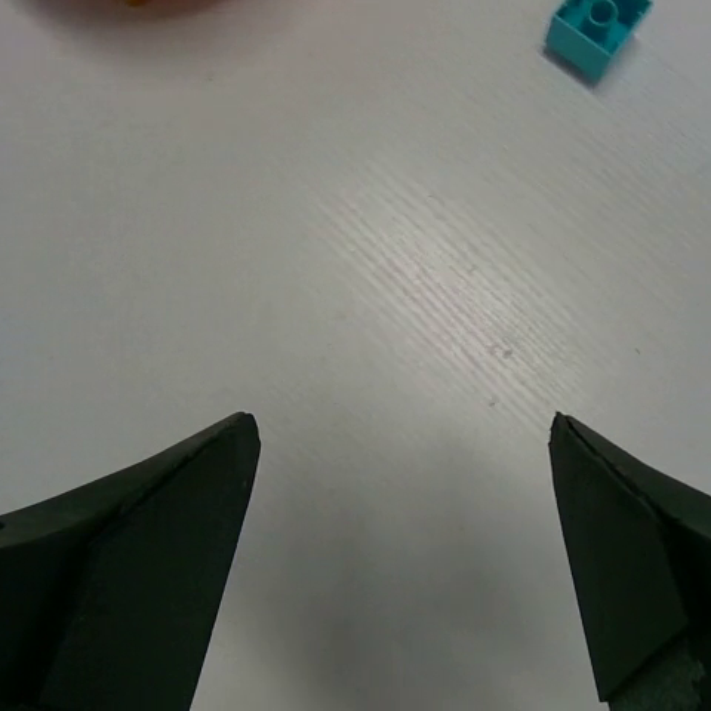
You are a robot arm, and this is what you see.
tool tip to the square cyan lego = 21 centimetres
